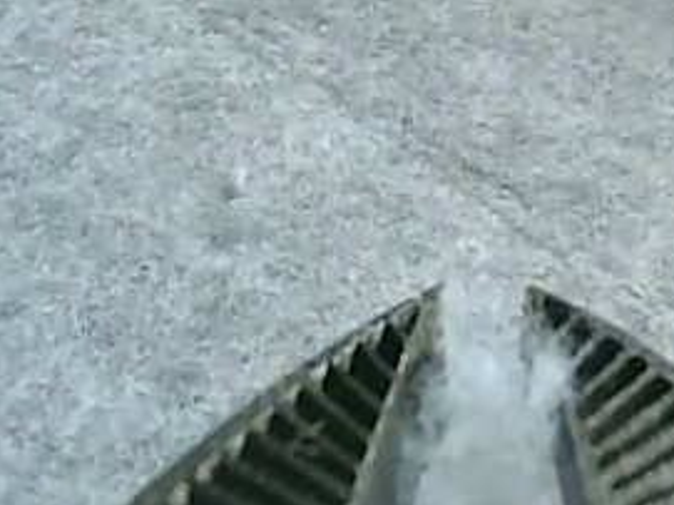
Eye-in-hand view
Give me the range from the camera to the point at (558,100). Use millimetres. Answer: 270 mm.
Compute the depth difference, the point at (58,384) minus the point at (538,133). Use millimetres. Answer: -42 mm.
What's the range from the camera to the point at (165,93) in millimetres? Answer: 265 mm.
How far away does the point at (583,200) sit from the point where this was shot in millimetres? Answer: 252 mm.
